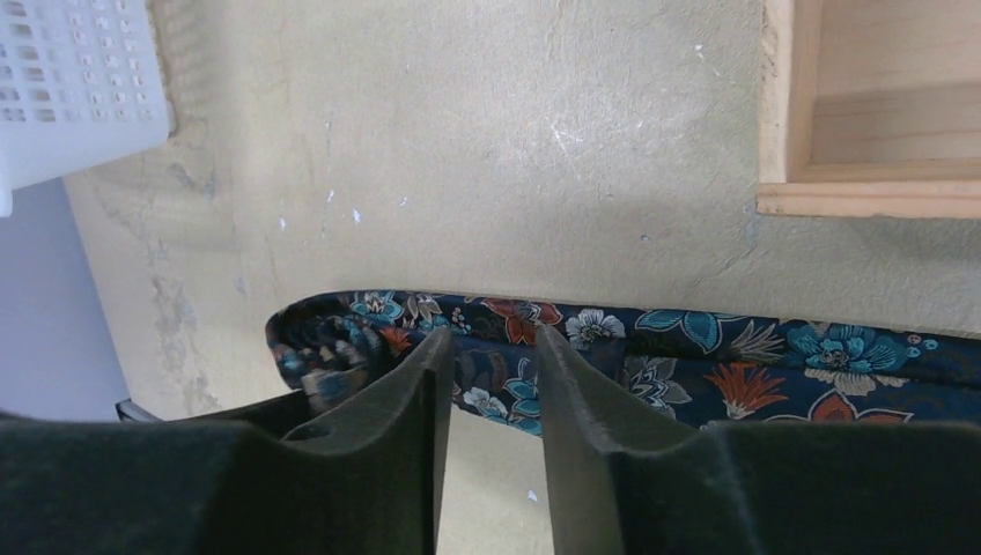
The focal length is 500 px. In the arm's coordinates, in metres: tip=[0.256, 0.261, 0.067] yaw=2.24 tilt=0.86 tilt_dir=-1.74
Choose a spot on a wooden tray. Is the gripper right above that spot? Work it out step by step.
Wooden tray: pixel (870, 110)
Spot straight below the gripper: (585, 291)
Offset right in the image ≈ 0.079 m
Offset up in the image ≈ 0.065 m
Image right, in the arm's axes = (cos(yaw), sin(yaw)) = (cos(2.24), sin(2.24)) = (-0.620, 0.784)
Image up, in the arm's axes = (-sin(yaw), cos(yaw)) = (-0.784, -0.620)
Move = offset right × image right + offset up × image up = 0.079 × (-0.620, 0.784) + 0.065 × (-0.784, -0.620) = (-0.100, 0.022) m
Target = tip + move = (0.256, 0.261) + (-0.100, 0.022) = (0.156, 0.283) m
Distance to move = √((-0.100)² + 0.022²) = 0.102 m
Lined up (within 0.02 m)? 0.102 ≥ 0.02, so no
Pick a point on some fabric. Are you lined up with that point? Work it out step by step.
Fabric: pixel (713, 367)
Spot straight below the gripper: (585, 291)
Offset right in the image ≈ 0.051 m
Offset up in the image ≈ -0.013 m
Image right, in the arm's axes = (cos(yaw), sin(yaw)) = (cos(2.24), sin(2.24)) = (-0.620, 0.784)
Image up, in the arm's axes = (-sin(yaw), cos(yaw)) = (-0.784, -0.620)
Move = offset right × image right + offset up × image up = 0.051 × (-0.620, 0.784) + (-0.013) × (-0.784, -0.620) = (-0.021, 0.048) m
Target = tip + move = (0.256, 0.261) + (-0.021, 0.048) = (0.235, 0.309) m
Distance to move = √((-0.021)² + 0.048²) = 0.052 m
Lined up (within 0.02 m)? 0.052 ≥ 0.02, so no
